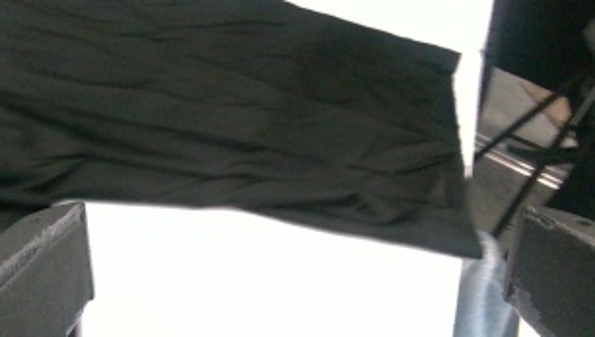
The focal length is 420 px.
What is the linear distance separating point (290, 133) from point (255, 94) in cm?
3.4

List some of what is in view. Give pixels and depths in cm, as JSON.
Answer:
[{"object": "shorts", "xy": [189, 119], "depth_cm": 22.8}]

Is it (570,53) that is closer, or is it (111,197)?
(111,197)

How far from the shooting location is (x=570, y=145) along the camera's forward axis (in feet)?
2.981

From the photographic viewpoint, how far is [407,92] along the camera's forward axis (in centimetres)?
29.8

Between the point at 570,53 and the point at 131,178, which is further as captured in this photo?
the point at 570,53

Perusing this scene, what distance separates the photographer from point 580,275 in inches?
2.76

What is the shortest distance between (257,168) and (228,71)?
7.5 centimetres

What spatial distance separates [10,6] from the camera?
0.795ft

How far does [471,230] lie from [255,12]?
0.670ft

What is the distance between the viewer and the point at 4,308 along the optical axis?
5.7 centimetres

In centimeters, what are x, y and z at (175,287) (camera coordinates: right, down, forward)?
(-5.2, 5.0, 17.2)

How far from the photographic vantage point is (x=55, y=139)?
19.3 centimetres

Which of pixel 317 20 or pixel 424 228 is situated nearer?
pixel 424 228

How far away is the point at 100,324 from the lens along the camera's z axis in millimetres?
155

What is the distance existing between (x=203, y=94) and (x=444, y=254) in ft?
0.518

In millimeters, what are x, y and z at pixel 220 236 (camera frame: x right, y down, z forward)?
(-36, 32, 192)

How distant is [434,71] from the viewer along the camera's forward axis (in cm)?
32.2
